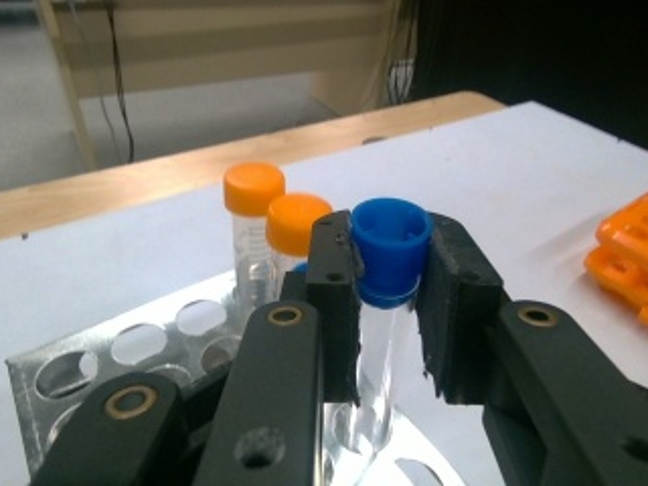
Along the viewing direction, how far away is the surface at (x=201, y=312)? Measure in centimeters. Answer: 17.0
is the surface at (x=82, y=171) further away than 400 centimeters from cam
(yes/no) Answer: No
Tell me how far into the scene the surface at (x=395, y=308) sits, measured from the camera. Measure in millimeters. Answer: 104
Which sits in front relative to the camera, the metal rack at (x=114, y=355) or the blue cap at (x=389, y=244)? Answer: blue cap
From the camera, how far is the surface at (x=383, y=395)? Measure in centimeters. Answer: 12.1
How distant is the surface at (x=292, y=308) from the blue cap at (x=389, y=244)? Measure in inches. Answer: 1.2
